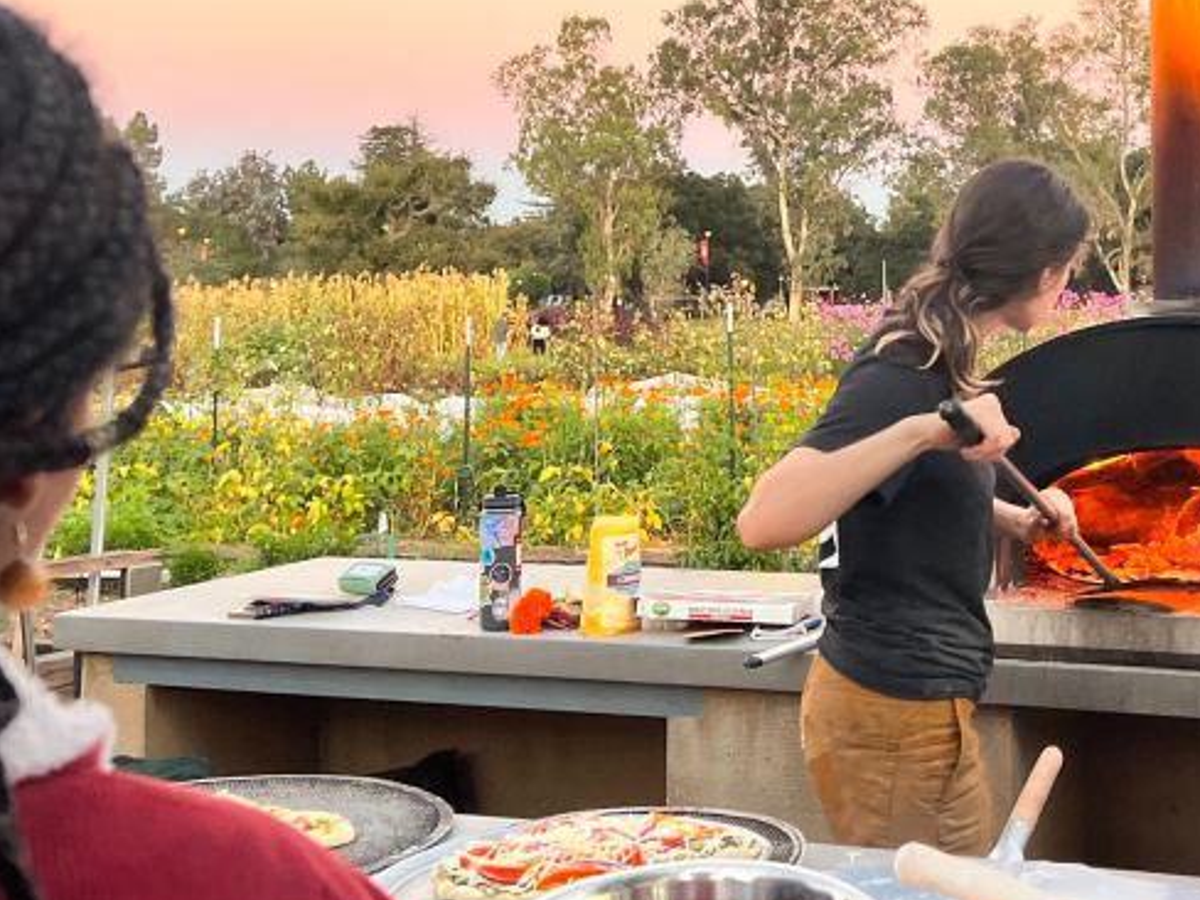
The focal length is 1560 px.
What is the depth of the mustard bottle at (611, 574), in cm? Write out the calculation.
Edge pixels: (615, 515), (608, 636)
Actual size ~ 27.2 cm
Size in the image = sqrt((615 - 608)**2 + (636 - 515)**2) = 121 px
Distance = focal length * actual size / size in the image = 1560 * 27.2 / 121 = 350.7 cm
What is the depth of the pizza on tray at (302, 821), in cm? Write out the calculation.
Edge pixels: (255, 803), (345, 848)
Actual size ~ 11.6 cm
Size in the image = sqrt((345 - 255)**2 + (848 - 803)**2) = 101 px
Distance = focal length * actual size / size in the image = 1560 * 11.6 / 101 = 179.2 cm
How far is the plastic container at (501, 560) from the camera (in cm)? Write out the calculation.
Edge pixels: (503, 489), (495, 632)
Actual size ~ 32.6 cm
Size in the image = sqrt((503 - 495)**2 + (632 - 489)**2) = 143 px
Distance = focal length * actual size / size in the image = 1560 * 32.6 / 143 = 355.6 cm
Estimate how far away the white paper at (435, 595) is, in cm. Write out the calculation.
Edge pixels: (390, 603), (479, 602)
Actual size ~ 22.0 cm
Size in the image = sqrt((479 - 390)**2 + (603 - 602)**2) = 89 px
Distance = focal length * actual size / size in the image = 1560 * 22.0 / 89 = 385.6 cm
